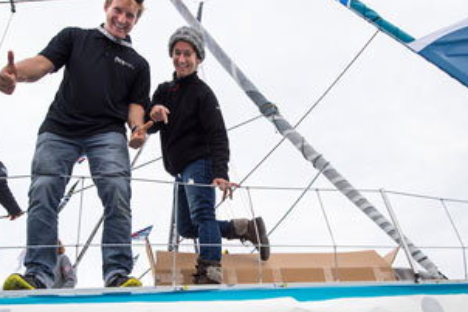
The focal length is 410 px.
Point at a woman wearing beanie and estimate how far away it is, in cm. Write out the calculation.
Pixel: (199, 157)
Edges: (174, 33), (220, 281)
Apparent size = √((220 − 174)² + (281 − 33)²) = 252 px
Real size ≈ 170.2 cm
Depth = focal length × real size ÷ apparent size = 410 × 170.2 ÷ 252 = 276.9 cm
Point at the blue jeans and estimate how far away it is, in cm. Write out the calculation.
Pixel: (55, 188)
Edges: (50, 284), (89, 137)
Apparent size = √((89 − 50)² + (284 − 137)²) = 152 px
Real size ≈ 81.9 cm
Depth = focal length × real size ÷ apparent size = 410 × 81.9 ÷ 152 = 220.9 cm
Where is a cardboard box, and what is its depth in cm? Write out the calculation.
Pixel: (276, 269)
Edges: (152, 269), (391, 269)
Apparent size = 391 − 152 = 239 px
Real size ≈ 159.4 cm
Depth = focal length × real size ÷ apparent size = 410 × 159.4 ÷ 239 = 273.4 cm
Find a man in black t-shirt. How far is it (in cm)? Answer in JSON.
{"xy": [86, 132], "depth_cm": 234.4}
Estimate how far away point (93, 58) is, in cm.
248.7
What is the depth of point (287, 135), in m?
3.601
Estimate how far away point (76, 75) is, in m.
2.433
